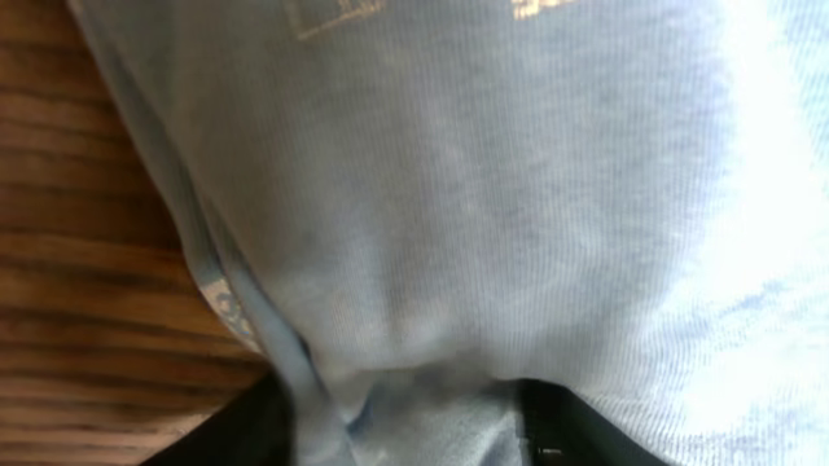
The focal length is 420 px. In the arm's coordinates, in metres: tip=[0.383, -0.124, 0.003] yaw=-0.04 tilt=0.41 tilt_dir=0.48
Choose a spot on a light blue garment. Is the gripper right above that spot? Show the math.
Light blue garment: pixel (494, 188)
Where the gripper would land: (411, 382)
Offset right in the picture: about 0.012 m
Offset up in the picture: about 0.046 m
Picture right, in the arm's axes = (cos(yaw), sin(yaw)) = (cos(-0.04), sin(-0.04)) = (0.999, -0.040)
Picture up, in the arm's axes = (-sin(yaw), cos(yaw)) = (0.040, 0.999)
Move = offset right * picture right + offset up * picture up = 0.012 * (0.999, -0.040) + 0.046 * (0.040, 0.999) = (0.014, 0.045) m
New position = tip + move = (0.383, -0.124) + (0.014, 0.045) = (0.397, -0.079) m
Length of the move = sqrt(0.014^2 + 0.045^2) = 0.047 m
Lined up (within 0.02 m)? 0.047 >= 0.02, so no
